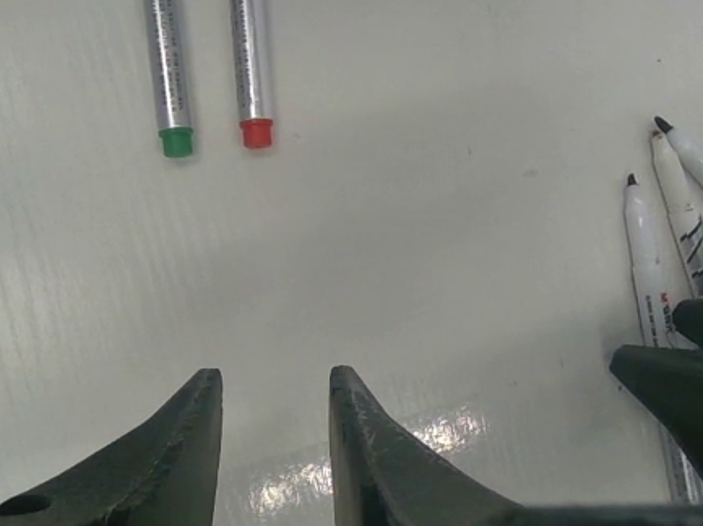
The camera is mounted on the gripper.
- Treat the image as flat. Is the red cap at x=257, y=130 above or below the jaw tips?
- above
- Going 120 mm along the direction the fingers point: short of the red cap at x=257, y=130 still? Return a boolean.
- false
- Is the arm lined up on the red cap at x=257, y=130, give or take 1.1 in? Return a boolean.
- true
